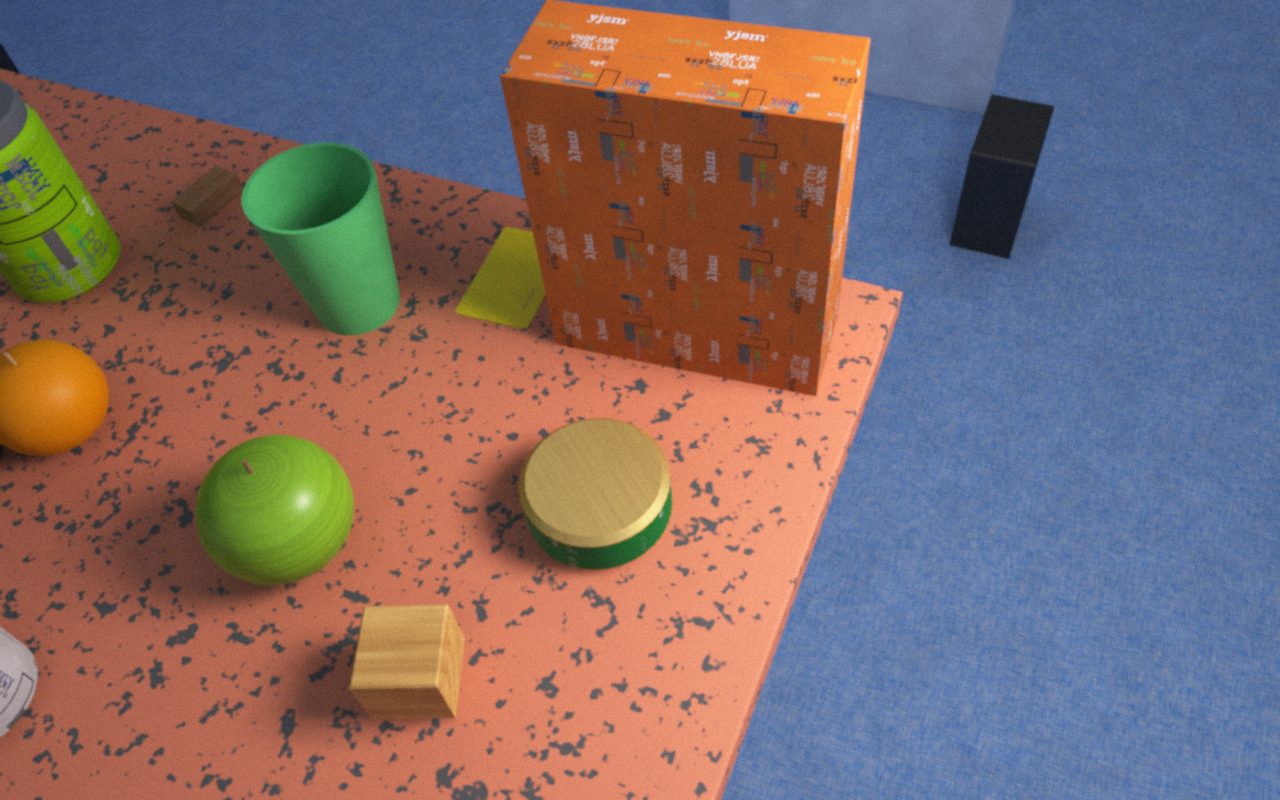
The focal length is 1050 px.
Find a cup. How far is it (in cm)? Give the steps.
Location: (335, 251)
Opposite edges: (283, 152), (394, 312)
Apparent size = √((394 − 283)² + (312 − 152)²) = 195 px
True size ≈ 12.2 cm
Distance = focal length × true size / apparent size = 1050 × 12.2 / 195 = 65.7 cm
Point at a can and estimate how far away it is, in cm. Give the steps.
Location: (596, 493)
Opposite edges: (519, 494), (671, 494)
Apparent size = 671 − 519 = 152 px
True size ≈ 8.4 cm
Distance = focal length × true size / apparent size = 1050 × 8.4 / 152 = 58.0 cm
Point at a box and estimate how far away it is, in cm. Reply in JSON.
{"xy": [689, 185], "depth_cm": 54.3}
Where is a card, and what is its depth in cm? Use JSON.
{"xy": [507, 282], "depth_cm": 72.7}
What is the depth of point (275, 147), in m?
0.83
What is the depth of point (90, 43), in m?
2.62
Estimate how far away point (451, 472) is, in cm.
63.7
